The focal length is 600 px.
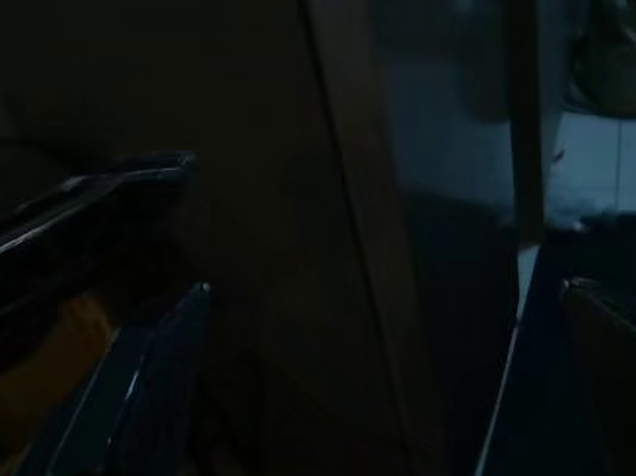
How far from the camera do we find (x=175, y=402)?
0.09 metres

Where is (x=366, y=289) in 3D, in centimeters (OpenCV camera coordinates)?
(5.6, 5.8, 70.5)

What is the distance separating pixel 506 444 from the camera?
982 mm

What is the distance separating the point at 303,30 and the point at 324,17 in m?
0.03

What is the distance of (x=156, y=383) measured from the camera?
0.08 metres

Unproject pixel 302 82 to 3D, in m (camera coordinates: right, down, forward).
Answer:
(-0.015, -0.153, 0.583)

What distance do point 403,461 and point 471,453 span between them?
12.5 centimetres

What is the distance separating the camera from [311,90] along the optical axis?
0.58 meters

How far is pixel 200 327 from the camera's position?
0.351 feet

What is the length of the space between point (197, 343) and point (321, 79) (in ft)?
1.62

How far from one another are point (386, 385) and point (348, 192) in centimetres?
29.6

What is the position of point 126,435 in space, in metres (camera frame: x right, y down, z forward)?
(-0.023, 0.023, 0.073)

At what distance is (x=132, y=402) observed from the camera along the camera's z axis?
7.5cm

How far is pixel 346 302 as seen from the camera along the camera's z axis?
73.4 cm

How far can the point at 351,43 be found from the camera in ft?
1.75

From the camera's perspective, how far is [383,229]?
2.088 ft
